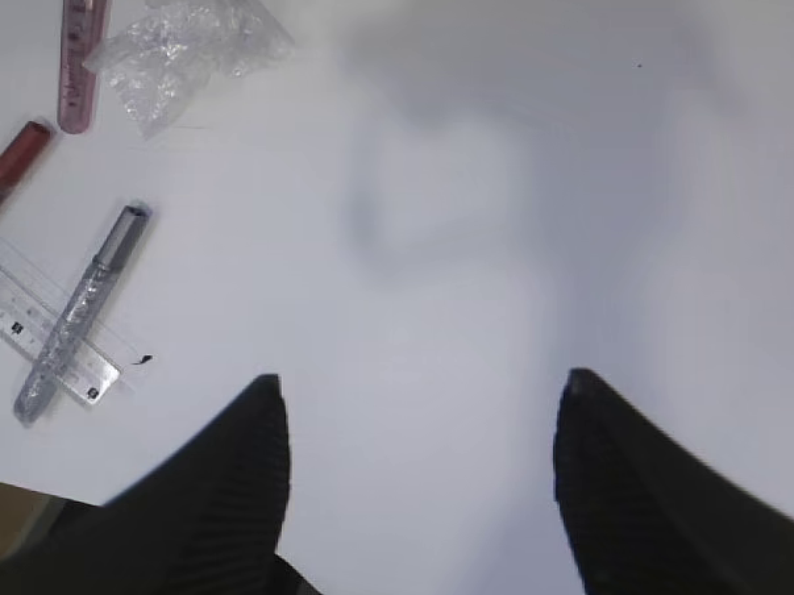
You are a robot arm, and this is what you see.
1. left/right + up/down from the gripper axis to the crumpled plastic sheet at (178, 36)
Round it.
Left: 11 cm / up: 4 cm
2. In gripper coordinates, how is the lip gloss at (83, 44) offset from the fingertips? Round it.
Left: 16 cm / up: 4 cm / forward: 23 cm
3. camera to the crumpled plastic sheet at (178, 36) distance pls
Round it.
32 cm
